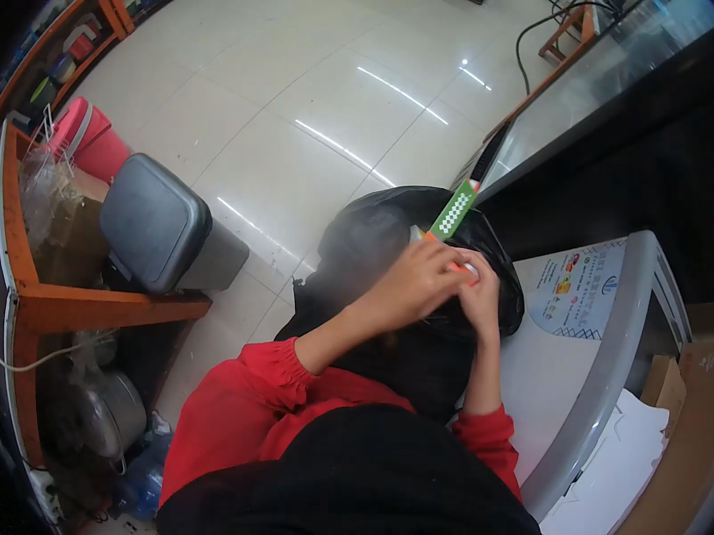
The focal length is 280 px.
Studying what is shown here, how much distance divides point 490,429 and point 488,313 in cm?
17.8

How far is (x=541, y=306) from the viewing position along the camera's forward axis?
0.485 meters

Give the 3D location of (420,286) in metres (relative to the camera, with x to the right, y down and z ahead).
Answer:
(0.066, 0.020, 0.283)

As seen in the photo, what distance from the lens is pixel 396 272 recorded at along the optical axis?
304 mm

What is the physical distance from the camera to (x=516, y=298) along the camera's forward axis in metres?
0.504

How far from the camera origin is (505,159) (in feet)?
2.172

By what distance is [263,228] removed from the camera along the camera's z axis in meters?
1.000

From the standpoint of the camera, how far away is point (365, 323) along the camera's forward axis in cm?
29.7

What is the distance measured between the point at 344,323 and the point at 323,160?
874 millimetres

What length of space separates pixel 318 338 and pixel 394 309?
3.73 inches

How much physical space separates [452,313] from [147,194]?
70.6cm

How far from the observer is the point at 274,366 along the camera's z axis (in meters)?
0.300

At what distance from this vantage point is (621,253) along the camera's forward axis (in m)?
0.316

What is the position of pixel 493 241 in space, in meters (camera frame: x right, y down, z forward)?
(0.298, -0.057, 0.548)

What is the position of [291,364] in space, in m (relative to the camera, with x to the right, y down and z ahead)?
(-0.079, 0.114, 0.306)

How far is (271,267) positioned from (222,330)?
11.86 inches

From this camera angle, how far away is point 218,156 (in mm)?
1011

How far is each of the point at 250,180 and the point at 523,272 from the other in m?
1.010
